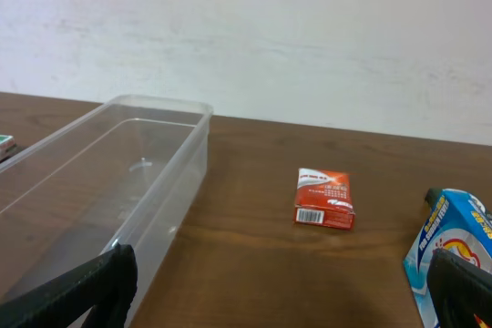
(1) On which side should I place a label so it sits over the blue packet at <457, 230>, left or right?
Solution: Right
(2) Stitching this image onto the left end of a panorama, would the container at <95, 190> sit nearer the stitch line than the far edge?
Solution: No
